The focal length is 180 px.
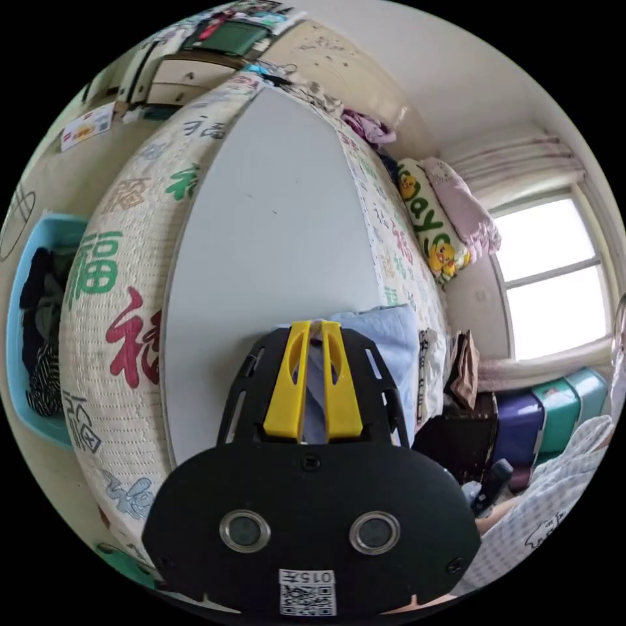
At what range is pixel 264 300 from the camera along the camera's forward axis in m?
0.272

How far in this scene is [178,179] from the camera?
0.216 m

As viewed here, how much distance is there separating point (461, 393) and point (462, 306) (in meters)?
1.048

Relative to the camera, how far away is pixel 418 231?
4.011ft

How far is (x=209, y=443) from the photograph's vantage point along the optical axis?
17.1 cm

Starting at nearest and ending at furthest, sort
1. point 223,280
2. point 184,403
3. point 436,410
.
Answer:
point 184,403 → point 223,280 → point 436,410

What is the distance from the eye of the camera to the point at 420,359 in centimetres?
73.2

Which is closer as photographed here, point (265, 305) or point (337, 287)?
point (265, 305)

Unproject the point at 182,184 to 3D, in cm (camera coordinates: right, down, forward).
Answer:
(-24.3, -24.3, 22.2)

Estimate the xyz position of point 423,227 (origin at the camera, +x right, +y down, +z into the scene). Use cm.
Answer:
(83.4, -70.9, 117.8)

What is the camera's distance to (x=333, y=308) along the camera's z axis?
373 mm

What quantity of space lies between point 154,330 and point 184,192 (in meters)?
0.243

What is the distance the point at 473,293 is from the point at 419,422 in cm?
154.2

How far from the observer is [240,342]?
9.23 inches

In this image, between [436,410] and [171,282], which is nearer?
[171,282]

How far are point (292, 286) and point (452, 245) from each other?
1.361 meters

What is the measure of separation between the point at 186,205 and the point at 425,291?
121.0cm

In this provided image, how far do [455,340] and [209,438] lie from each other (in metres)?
1.397

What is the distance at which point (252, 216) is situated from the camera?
0.287 m

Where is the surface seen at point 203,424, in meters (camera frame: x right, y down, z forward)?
(-0.136, 0.128, 0.173)

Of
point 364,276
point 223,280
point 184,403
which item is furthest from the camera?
point 364,276

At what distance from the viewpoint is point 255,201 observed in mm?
297

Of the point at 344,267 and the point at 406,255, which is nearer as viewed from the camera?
the point at 344,267
